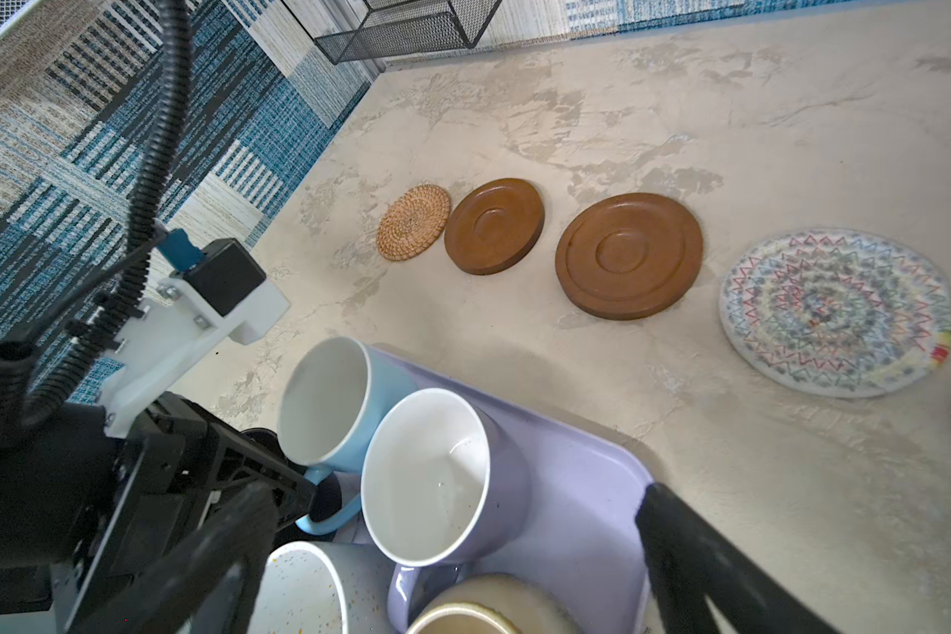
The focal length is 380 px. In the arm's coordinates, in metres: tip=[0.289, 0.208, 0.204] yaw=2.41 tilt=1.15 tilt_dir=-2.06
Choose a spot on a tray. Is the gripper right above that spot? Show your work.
Tray: at (576, 551)
Spot straight below the gripper: (594, 551)
Error right in the picture ~ -0.011 m
Error up in the picture ~ 0.001 m
Picture right, in the arm's axes = (cos(yaw), sin(yaw)) = (cos(2.41), sin(2.41)) = (-0.744, 0.668)
Picture up, in the arm's axes = (-sin(yaw), cos(yaw)) = (-0.668, -0.744)
Move = error right * picture right + error up * picture up = -0.011 * (-0.744, 0.668) + 0.001 * (-0.668, -0.744) = (0.008, -0.008) m
New position = tip + move = (0.289, 0.208) + (0.008, -0.008) = (0.297, 0.200) m
Length of the move = sqrt(0.008**2 + (-0.008)**2) = 0.011 m
Lined up (within 0.02 m)? 0.011 < 0.02, so yes
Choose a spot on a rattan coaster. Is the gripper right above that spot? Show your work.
Rattan coaster: at (416, 217)
Spot straight below the gripper: (594, 551)
Error right in the picture ~ -0.142 m
Error up in the picture ~ 0.328 m
Picture right, in the arm's axes = (cos(yaw), sin(yaw)) = (cos(2.41), sin(2.41)) = (-0.744, 0.668)
Picture up, in the arm's axes = (-sin(yaw), cos(yaw)) = (-0.668, -0.744)
Move = error right * picture right + error up * picture up = -0.142 * (-0.744, 0.668) + 0.328 * (-0.668, -0.744) = (-0.113, -0.339) m
New position = tip + move = (0.289, 0.208) + (-0.113, -0.339) = (0.176, -0.131) m
Length of the move = sqrt((-0.113)**2 + (-0.339)**2) = 0.357 m
Lined up (within 0.02 m)? 0.357 >= 0.02, so no
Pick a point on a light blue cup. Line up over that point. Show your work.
Light blue cup: at (319, 412)
Spot straight below the gripper: (594, 551)
Error right in the picture ~ -0.168 m
Error up in the picture ~ 0.084 m
Picture right, in the arm's axes = (cos(yaw), sin(yaw)) = (cos(2.41), sin(2.41)) = (-0.744, 0.668)
Picture up, in the arm's axes = (-sin(yaw), cos(yaw)) = (-0.668, -0.744)
Move = error right * picture right + error up * picture up = -0.168 * (-0.744, 0.668) + 0.084 * (-0.668, -0.744) = (0.069, -0.175) m
New position = tip + move = (0.289, 0.208) + (0.069, -0.175) = (0.358, 0.033) m
Length of the move = sqrt(0.069**2 + (-0.175)**2) = 0.188 m
Lined up to begin with (within 0.02 m)? 0.188 >= 0.02, so no
